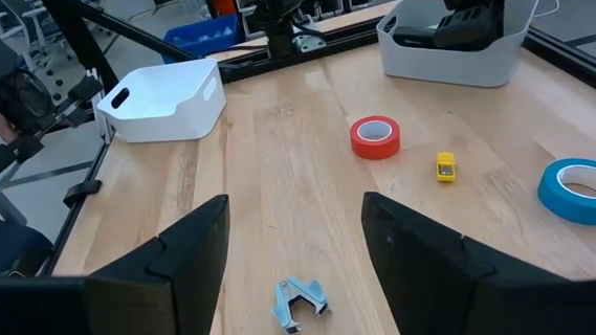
Does reaching the blue tape roll at column 571, row 204 mean moving the hand left or right? -> right
Work out how far the blue tape roll at column 571, row 204 is from the camera's viewpoint. I need it in centimeters. Digits only. -> 30
Left or right: which way must the jaws travel to line up with the red tape roll at column 376, row 130? -> right
